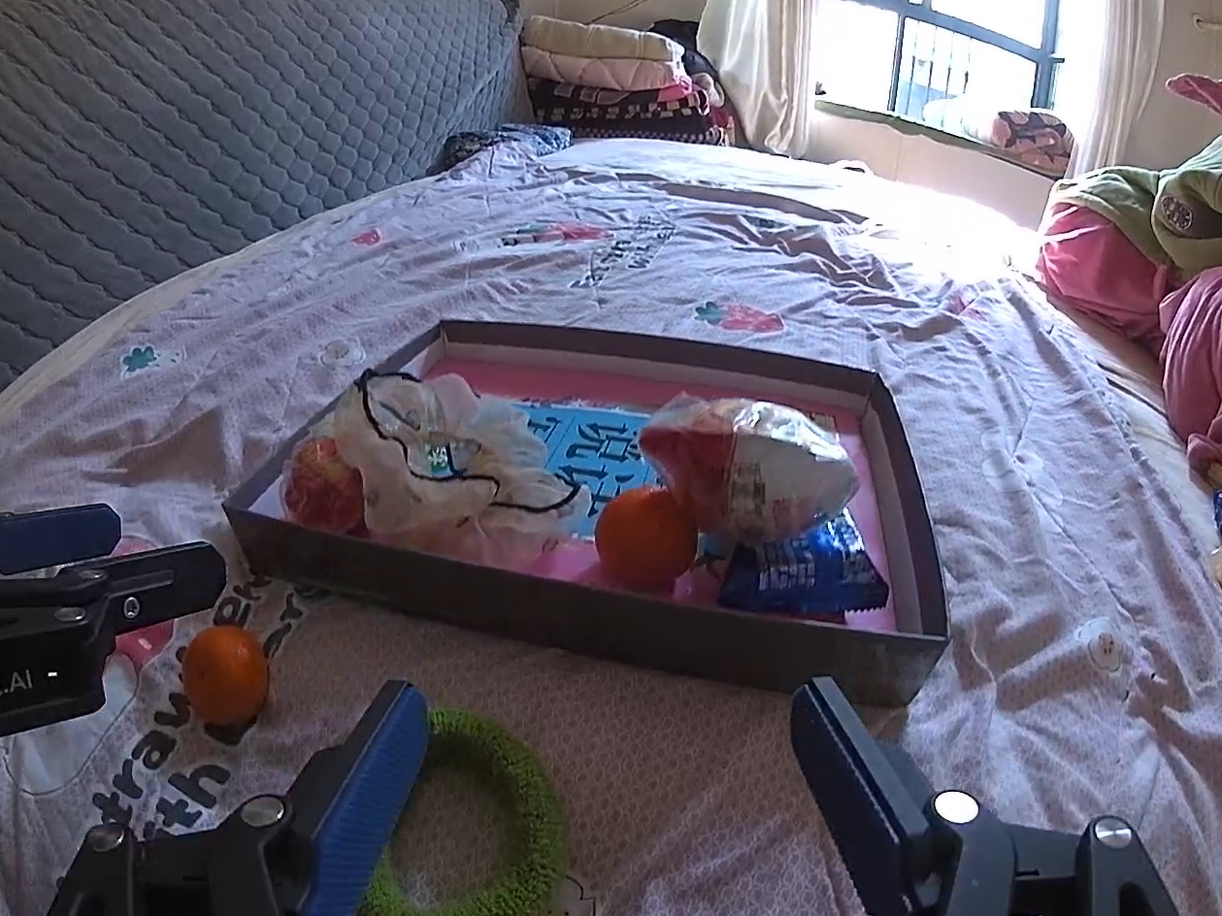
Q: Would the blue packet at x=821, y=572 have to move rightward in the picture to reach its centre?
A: no
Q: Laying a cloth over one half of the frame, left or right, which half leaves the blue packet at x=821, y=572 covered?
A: right
